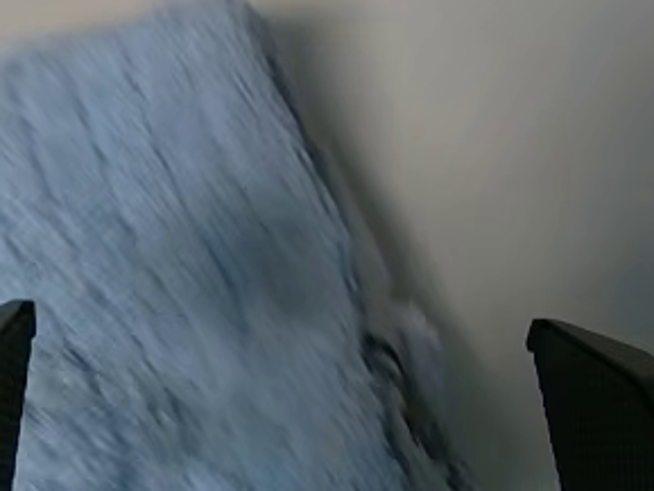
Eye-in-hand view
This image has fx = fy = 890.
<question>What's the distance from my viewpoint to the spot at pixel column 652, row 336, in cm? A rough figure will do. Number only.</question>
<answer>19</answer>
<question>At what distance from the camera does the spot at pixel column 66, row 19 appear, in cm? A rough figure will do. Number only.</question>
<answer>24</answer>
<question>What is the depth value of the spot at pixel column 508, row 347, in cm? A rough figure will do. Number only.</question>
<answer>20</answer>
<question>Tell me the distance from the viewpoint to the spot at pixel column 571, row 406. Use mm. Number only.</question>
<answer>120</answer>
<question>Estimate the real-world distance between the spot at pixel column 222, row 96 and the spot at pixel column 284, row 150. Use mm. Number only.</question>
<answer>17</answer>
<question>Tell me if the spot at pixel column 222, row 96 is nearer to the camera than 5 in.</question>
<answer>No</answer>
